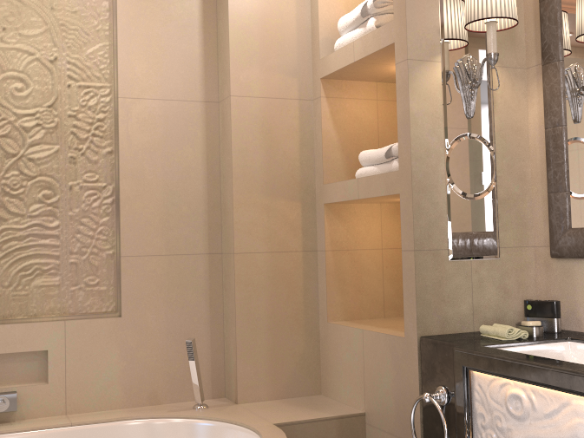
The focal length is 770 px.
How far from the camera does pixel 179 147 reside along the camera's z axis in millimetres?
3181

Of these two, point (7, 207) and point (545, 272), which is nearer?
point (545, 272)

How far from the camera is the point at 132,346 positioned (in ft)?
10.1

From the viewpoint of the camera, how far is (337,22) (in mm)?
3237

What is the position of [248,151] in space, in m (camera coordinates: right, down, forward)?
(-0.18, -0.28, 3.14)

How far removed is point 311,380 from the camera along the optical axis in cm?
321

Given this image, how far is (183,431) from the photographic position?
114 inches

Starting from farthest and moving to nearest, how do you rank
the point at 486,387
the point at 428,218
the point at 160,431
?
the point at 160,431
the point at 428,218
the point at 486,387

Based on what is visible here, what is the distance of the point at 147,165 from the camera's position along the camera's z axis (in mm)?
3127

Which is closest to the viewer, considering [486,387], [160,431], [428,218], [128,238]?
[486,387]

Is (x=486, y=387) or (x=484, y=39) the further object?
(x=484, y=39)

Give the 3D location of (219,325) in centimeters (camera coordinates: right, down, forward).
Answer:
(-30, 44, 322)

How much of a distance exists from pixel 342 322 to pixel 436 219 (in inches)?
30.0

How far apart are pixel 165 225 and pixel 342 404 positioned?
101 centimetres

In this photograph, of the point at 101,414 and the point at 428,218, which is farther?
the point at 101,414

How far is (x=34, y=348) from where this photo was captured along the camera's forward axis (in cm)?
293

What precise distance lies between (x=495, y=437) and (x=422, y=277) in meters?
0.60

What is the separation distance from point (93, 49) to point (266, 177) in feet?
2.84

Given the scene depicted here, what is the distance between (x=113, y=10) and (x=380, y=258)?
1.51 meters

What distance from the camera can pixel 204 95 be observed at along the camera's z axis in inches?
127

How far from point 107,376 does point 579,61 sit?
2082 millimetres

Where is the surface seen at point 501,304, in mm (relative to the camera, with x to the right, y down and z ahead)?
(729, 298, 2676)

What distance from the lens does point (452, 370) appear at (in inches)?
92.9
